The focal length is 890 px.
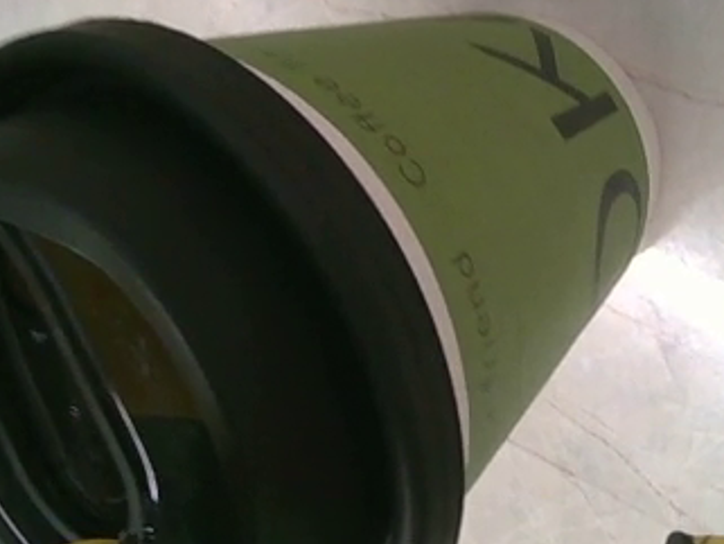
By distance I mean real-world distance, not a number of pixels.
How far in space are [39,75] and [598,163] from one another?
8.5 cm

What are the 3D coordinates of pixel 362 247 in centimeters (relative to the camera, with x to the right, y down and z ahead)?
(0.0, -0.2, 8.5)

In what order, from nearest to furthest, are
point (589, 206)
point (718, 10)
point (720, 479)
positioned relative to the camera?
point (589, 206) → point (718, 10) → point (720, 479)

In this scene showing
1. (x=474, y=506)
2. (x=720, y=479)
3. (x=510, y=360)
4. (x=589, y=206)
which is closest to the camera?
(x=510, y=360)

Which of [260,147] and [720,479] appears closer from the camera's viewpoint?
[260,147]

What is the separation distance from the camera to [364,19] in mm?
204

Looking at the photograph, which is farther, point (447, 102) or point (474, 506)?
point (474, 506)

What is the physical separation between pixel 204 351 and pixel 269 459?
0.038 feet

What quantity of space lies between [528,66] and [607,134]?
0.019 meters

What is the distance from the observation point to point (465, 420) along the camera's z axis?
9.4cm

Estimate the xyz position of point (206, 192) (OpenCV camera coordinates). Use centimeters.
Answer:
(-1.5, -0.8, 8.6)

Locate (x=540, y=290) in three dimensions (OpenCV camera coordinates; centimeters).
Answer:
(2.3, 0.2, 11.2)

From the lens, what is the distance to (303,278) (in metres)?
0.085

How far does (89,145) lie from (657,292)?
0.437ft

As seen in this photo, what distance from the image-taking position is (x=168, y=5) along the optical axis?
0.793 ft

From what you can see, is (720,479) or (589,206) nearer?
(589,206)

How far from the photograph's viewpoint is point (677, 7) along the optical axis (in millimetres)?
161

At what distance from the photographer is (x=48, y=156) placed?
0.087m

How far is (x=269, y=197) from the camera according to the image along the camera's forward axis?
0.276 ft

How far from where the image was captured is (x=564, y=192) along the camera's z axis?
12.5cm

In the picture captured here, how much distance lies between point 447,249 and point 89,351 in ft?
0.126

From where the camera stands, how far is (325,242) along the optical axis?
84 mm
